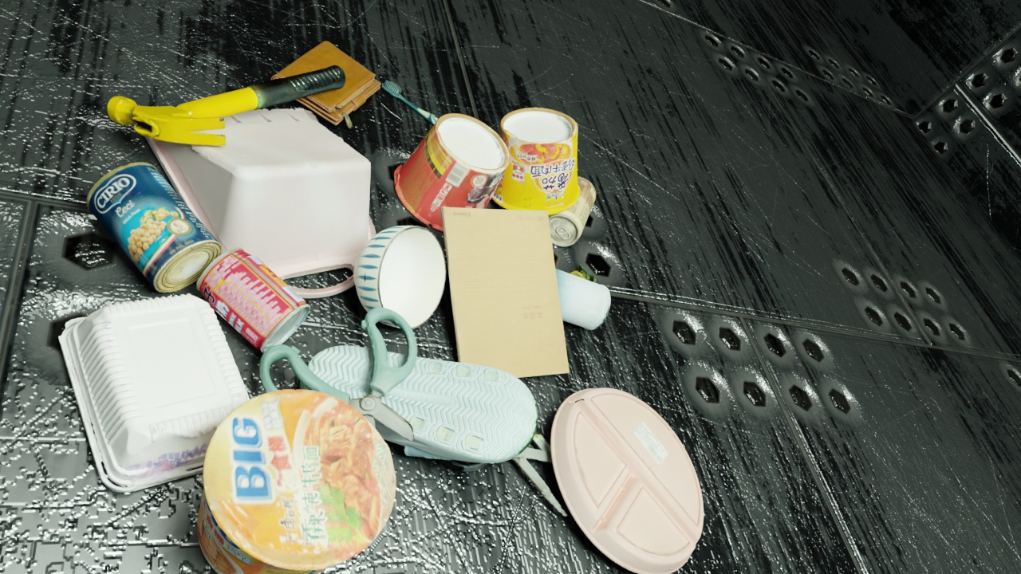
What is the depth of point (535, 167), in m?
0.996
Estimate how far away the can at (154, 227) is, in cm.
72.1
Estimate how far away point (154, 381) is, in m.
0.618
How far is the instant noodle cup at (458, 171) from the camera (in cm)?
98.5
